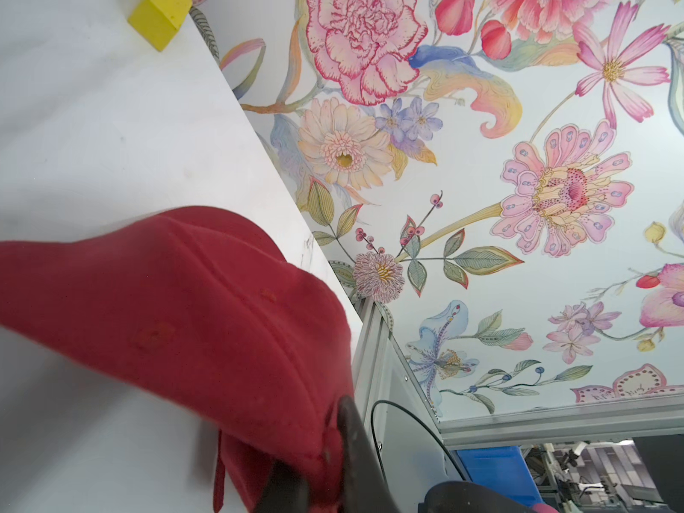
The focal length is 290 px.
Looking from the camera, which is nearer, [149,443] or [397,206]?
[149,443]

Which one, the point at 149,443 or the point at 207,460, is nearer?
the point at 149,443

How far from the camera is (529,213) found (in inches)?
15.14

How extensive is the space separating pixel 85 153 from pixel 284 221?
0.623 feet

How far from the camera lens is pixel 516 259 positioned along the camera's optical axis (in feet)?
1.354

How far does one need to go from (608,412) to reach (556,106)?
0.426 m

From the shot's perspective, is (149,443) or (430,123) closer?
(149,443)

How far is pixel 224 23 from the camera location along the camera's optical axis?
37.2cm

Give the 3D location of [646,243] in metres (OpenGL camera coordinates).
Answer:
(0.368, 0.015, -0.368)

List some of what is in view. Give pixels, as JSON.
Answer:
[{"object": "cloth", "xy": [170, 302]}]

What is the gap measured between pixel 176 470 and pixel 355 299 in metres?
0.365

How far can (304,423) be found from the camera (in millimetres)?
79

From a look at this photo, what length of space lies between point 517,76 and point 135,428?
448mm

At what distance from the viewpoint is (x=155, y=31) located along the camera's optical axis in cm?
23.6

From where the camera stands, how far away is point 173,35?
241 mm

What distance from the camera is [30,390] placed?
11.9 cm

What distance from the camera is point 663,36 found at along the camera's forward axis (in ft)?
0.957

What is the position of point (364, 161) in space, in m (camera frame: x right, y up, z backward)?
(0.030, 0.125, -0.404)
